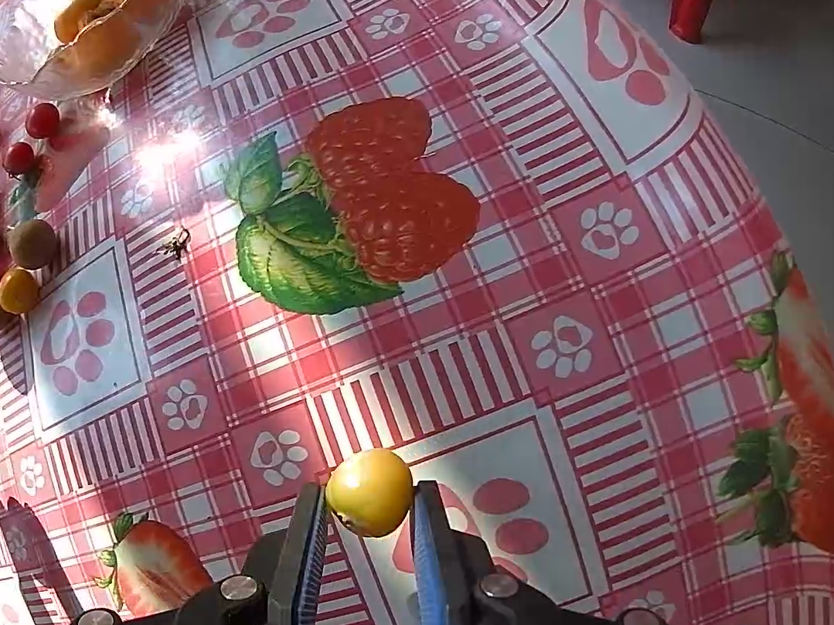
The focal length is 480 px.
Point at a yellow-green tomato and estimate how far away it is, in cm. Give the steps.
Pixel: (370, 486)
Edge pixels: (341, 523), (403, 462)
Size in the image = sqrt((403 - 341)**2 + (523 - 462)**2) = 87 px
True size ~ 2.1 cm
Distance from the camera = focal length * true size / size in the image = 480 * 2.1 / 87 = 11.6 cm
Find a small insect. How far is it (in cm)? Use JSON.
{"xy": [177, 242], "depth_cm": 16.3}
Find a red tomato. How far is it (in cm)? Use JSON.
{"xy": [44, 117], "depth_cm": 18.2}
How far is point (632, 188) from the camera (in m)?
0.120
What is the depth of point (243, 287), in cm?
15.7
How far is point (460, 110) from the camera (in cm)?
14.5
